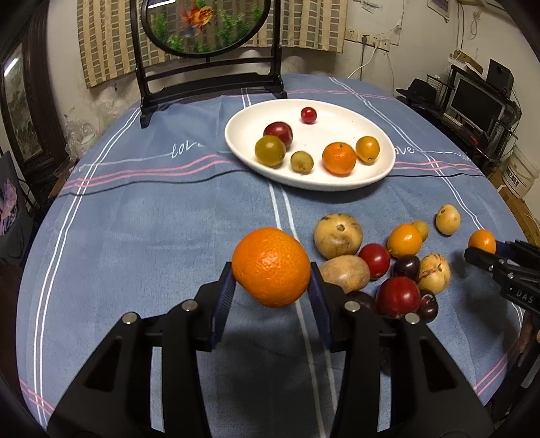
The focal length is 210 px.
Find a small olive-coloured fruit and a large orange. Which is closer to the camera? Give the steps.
Small olive-coloured fruit: at (300, 160), depth ≈ 24.0 cm
Large orange: at (270, 263), depth ≈ 9.5 cm
Comparison: 9.5 < 24.0
Closer to the camera: large orange
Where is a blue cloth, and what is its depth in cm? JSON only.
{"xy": [147, 221], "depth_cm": 20.5}
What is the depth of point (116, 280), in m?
0.158
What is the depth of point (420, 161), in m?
0.293
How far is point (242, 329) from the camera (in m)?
0.142
